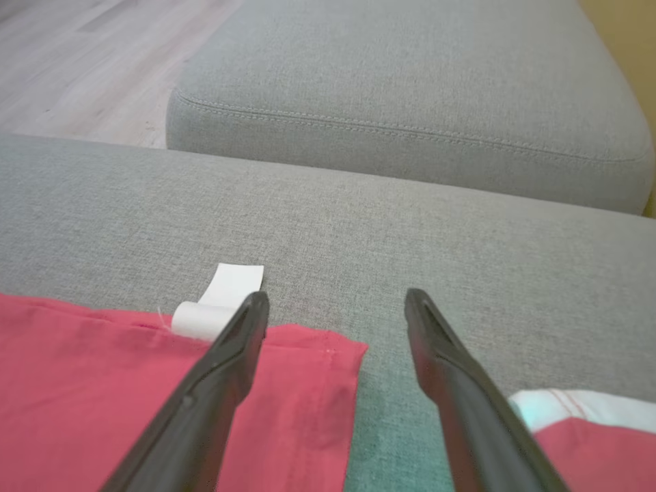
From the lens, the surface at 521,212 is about 0.229 metres away.
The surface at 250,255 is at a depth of 0.182 metres.
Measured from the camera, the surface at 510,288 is 0.175 metres away.
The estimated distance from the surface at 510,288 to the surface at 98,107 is 1.185 metres.
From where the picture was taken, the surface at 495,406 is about 0.064 metres away.
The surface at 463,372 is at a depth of 0.074 metres.
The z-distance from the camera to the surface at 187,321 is 0.130 metres.
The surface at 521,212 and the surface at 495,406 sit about 0.199 metres from each other.
